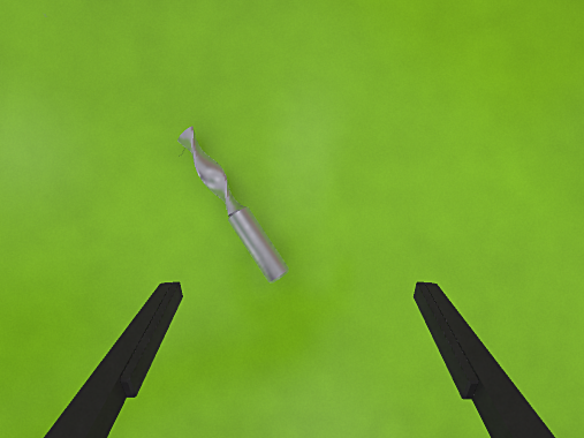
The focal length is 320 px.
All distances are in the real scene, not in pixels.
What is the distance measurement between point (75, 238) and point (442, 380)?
0.687 ft

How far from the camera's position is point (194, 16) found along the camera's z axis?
0.588 feet

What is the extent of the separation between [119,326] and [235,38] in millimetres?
170

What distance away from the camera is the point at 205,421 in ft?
0.536

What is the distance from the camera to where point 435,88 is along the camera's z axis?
0.580ft

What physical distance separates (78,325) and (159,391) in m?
0.055

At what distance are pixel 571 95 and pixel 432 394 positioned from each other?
7.17 inches

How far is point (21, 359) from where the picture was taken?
165 millimetres

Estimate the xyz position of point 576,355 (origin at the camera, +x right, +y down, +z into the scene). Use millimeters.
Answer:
(150, 72, 167)

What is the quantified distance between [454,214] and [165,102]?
17.1cm

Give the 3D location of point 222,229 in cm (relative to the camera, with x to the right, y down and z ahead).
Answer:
(-3.7, 0.6, 17.1)

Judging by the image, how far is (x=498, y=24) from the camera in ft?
0.590

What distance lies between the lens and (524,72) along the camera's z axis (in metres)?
0.178

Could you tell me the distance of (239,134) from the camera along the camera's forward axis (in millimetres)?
174

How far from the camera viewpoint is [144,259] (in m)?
0.169

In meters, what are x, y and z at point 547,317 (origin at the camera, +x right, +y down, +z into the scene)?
(0.136, 0.053, 0.168)

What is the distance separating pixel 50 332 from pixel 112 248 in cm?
5.4

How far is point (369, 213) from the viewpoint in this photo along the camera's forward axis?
6.75 inches
